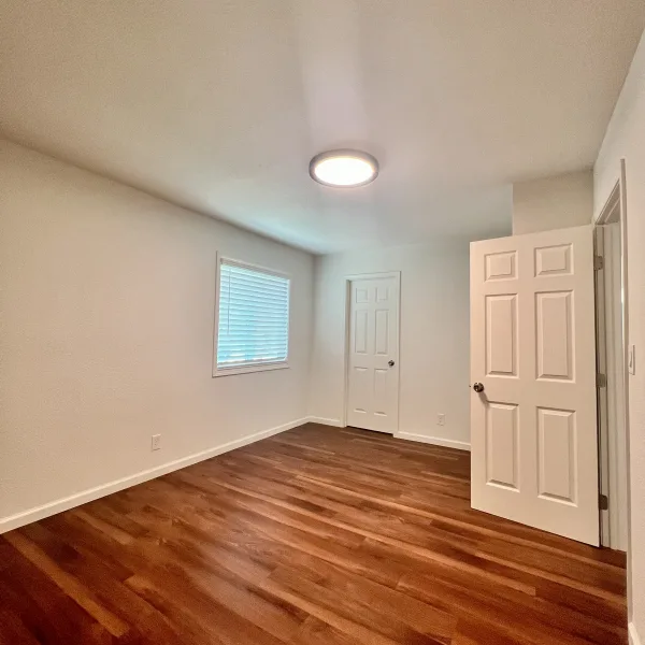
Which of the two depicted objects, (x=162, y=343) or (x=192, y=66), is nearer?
(x=192, y=66)

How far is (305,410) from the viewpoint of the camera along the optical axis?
4.86m

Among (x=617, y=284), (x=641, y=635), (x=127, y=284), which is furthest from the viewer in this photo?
(x=127, y=284)

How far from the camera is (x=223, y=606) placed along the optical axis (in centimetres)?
157

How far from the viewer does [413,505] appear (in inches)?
99.7

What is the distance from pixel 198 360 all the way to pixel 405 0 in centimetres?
299

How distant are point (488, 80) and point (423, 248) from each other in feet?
8.94

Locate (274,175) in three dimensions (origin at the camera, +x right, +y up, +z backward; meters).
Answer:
(-0.34, 1.05, -2.47)

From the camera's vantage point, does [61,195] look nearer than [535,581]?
No

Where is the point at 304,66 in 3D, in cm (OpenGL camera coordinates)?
(-7, 108, -146)

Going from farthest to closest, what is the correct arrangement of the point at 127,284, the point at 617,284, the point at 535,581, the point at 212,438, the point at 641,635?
1. the point at 212,438
2. the point at 127,284
3. the point at 617,284
4. the point at 535,581
5. the point at 641,635

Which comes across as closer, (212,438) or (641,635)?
(641,635)

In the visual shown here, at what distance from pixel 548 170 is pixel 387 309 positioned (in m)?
2.40

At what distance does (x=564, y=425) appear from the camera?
218 centimetres

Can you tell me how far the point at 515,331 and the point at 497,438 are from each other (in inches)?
29.6

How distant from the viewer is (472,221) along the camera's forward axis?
3389 mm

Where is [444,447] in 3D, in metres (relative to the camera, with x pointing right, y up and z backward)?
(1.38, -1.42, -3.90)

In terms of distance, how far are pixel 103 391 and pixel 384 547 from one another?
223 centimetres

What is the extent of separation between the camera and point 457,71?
1.48m

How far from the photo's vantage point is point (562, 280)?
2211 millimetres

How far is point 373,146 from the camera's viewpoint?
2074mm

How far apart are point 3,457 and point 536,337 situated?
3.45m

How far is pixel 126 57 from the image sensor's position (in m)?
1.45
